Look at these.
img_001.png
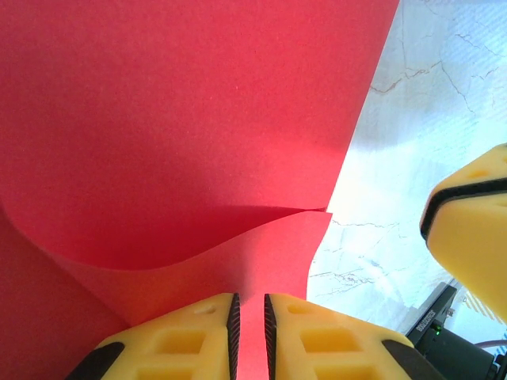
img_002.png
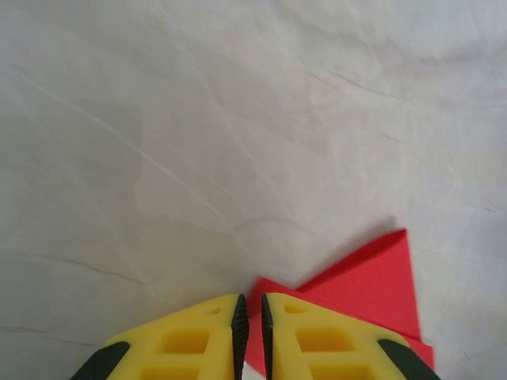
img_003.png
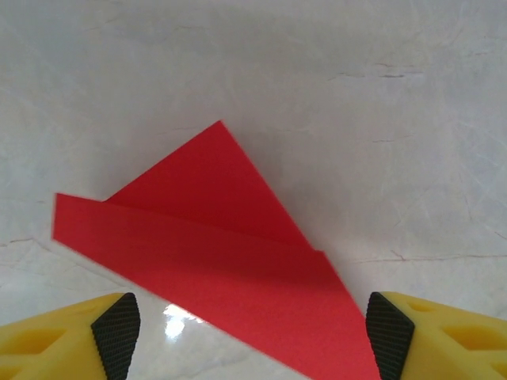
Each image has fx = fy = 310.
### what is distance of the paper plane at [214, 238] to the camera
12.7 cm

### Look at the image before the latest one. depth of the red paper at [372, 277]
11.4 cm

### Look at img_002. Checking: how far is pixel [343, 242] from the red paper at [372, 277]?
1.8 cm

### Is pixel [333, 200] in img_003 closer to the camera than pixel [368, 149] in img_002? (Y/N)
N

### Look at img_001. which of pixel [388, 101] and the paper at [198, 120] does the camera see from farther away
Pixel [388, 101]

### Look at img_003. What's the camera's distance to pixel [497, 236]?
13.8 cm

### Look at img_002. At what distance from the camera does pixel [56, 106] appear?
6.6 cm

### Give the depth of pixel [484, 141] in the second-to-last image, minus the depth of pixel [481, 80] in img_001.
-5.5 cm

